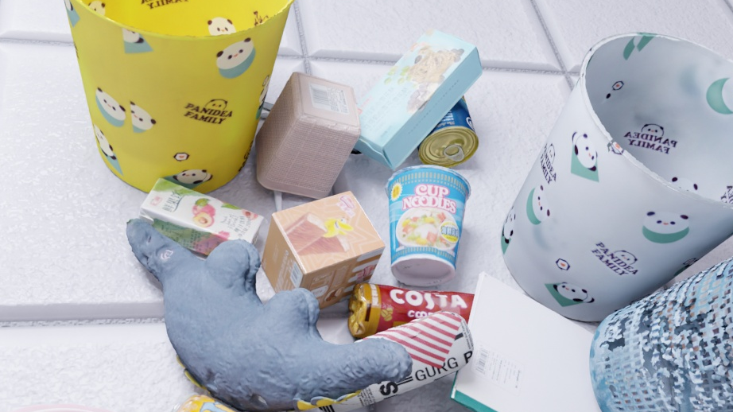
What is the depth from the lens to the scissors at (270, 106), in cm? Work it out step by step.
Edge pixels: (261, 112), (360, 151)
True span parallel to the image plane ≈ 13.4 cm
Apparent span = √((360 - 261)² + (151 - 112)²) = 106 px
Focal length ≈ 730 px
Depth = focal length · true span / apparent span = 730 · 13.4 / 106 = 92.3 cm
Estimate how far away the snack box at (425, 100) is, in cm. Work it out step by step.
Edge pixels: (463, 40), (362, 153)
True span parallel to the image plane ≈ 18.2 cm
Apparent span = √((463 - 362)² + (153 - 40)²) = 152 px
Depth = focal length · true span / apparent span = 730 · 18.2 / 152 = 87.4 cm
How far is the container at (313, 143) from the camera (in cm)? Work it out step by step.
Edge pixels: (333, 81), (274, 191)
True span parallel to the image plane ≈ 14.1 cm
Apparent span = √((333 - 274)² + (191 - 81)²) = 125 px
Depth = focal length · true span / apparent span = 730 · 14.1 / 125 = 82.3 cm
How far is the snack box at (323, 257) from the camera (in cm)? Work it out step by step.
Edge pixels: (266, 277), (372, 224)
True span parallel to the image plane ≈ 12.3 cm
Apparent span = √((372 - 266)² + (277 - 224)²) = 119 px
Depth = focal length · true span / apparent span = 730 · 12.3 / 119 = 75.5 cm
